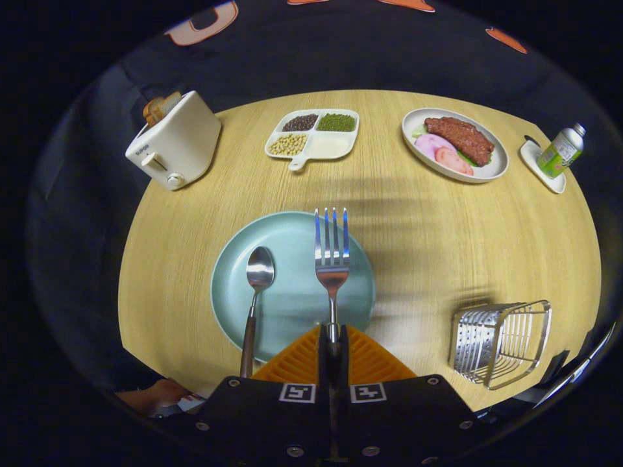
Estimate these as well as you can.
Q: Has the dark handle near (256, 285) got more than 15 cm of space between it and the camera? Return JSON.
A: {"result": true}
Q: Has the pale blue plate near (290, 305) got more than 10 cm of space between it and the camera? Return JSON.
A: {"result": true}
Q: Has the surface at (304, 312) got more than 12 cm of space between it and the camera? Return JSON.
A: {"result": true}
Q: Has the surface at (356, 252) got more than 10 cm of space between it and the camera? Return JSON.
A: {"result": true}
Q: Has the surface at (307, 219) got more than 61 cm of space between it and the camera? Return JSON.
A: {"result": false}
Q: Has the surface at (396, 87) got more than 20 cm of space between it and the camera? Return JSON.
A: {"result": true}
